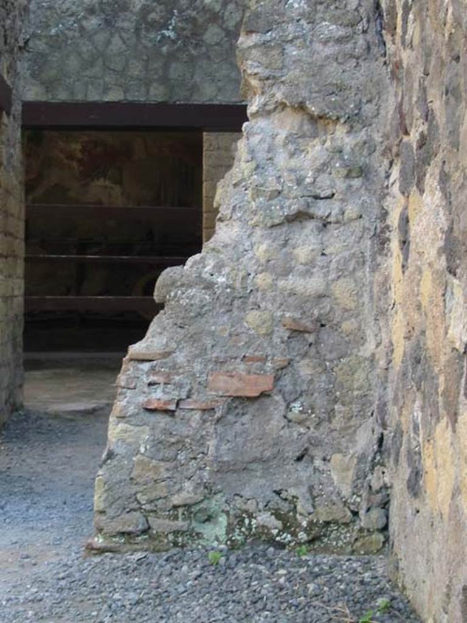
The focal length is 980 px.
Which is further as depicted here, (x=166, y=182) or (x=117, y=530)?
(x=166, y=182)

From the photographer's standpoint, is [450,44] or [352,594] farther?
[352,594]

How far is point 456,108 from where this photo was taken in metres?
2.25

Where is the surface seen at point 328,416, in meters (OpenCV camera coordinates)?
(0.33, 0.37, 3.46)

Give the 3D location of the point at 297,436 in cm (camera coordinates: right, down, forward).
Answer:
(22, 44, 344)

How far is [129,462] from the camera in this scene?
3447 mm

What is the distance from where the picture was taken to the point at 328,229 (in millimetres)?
3518

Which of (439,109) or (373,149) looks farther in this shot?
(373,149)

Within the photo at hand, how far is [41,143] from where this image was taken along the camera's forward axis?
13.5m

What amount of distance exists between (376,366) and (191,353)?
0.65 m

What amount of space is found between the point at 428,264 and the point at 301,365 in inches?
38.2

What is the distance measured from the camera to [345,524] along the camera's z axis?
11.2 feet

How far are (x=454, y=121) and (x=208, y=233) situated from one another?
6.34m

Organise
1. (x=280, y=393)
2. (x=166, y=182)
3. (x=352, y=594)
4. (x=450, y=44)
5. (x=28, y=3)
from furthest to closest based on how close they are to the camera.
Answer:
(x=166, y=182) → (x=28, y=3) → (x=280, y=393) → (x=352, y=594) → (x=450, y=44)

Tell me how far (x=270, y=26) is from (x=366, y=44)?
36 centimetres

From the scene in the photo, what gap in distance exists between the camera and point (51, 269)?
14.2 meters

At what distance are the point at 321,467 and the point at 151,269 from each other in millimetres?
10634

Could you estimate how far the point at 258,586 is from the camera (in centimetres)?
303

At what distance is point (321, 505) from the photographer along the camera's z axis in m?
3.41

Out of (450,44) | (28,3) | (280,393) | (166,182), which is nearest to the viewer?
(450,44)

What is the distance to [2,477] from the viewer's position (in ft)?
16.9

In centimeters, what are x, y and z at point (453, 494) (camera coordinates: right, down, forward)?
(50, 42, 225)

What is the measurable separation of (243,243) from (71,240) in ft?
34.7
